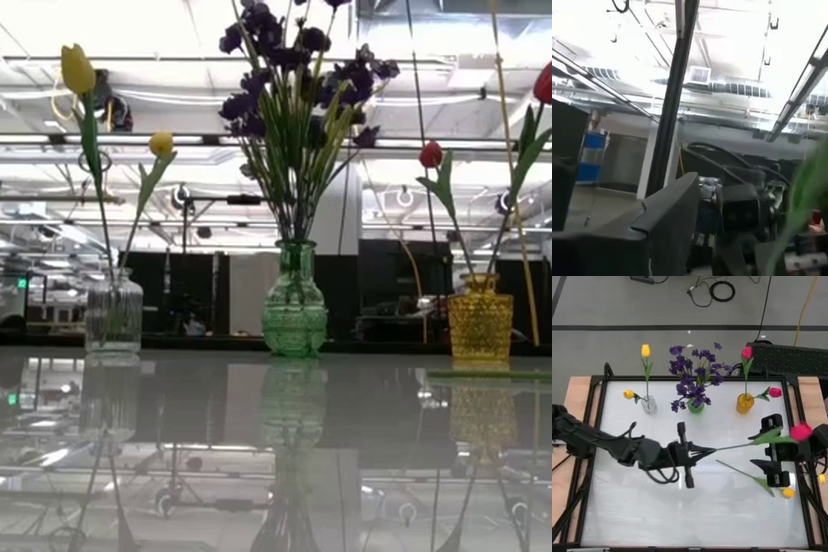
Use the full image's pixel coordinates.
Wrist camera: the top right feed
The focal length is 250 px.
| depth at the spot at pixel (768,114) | 4.50 m |
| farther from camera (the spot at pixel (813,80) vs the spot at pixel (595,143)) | The spot at pixel (595,143) |
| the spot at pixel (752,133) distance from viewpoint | 4.84 m |
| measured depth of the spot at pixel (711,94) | 4.51 m |
